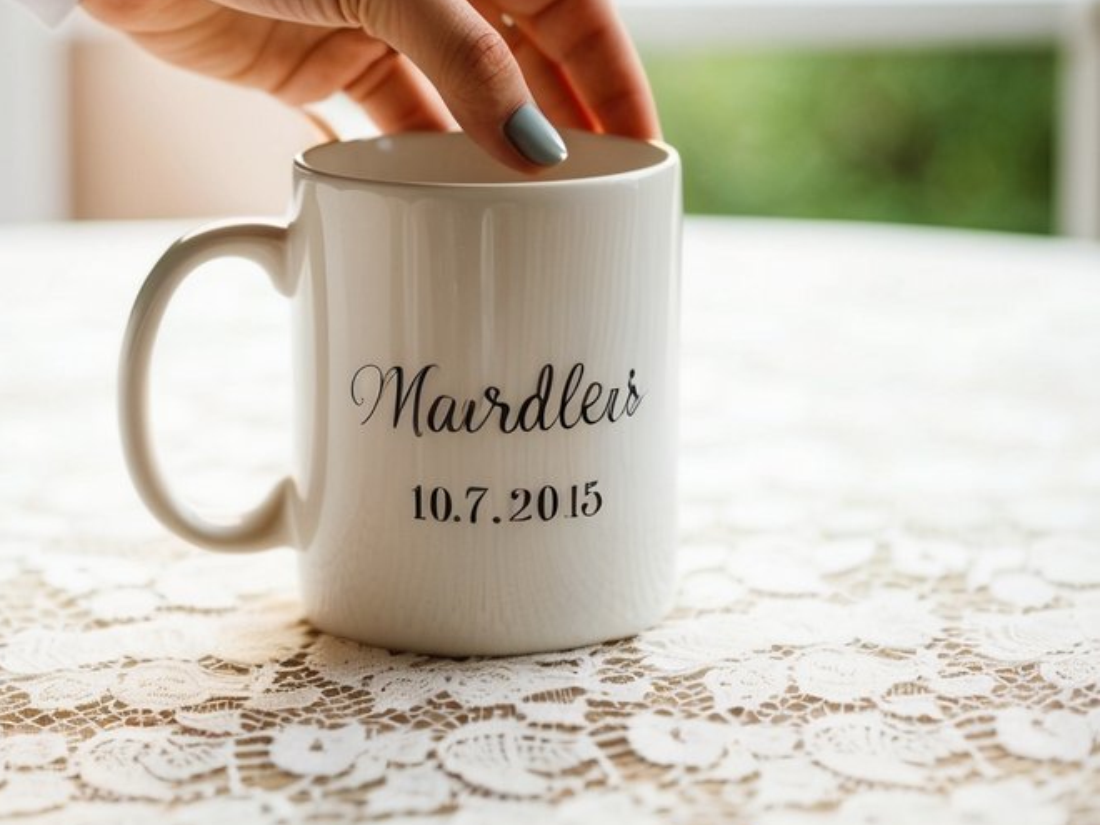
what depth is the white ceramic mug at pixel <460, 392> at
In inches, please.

~21.9 in

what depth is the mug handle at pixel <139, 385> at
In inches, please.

~23.0 in

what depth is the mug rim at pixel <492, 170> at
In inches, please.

~25.7 in

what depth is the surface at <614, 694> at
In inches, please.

~21.4 in

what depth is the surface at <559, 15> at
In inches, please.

~27.8 in

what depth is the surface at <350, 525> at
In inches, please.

~22.3 in

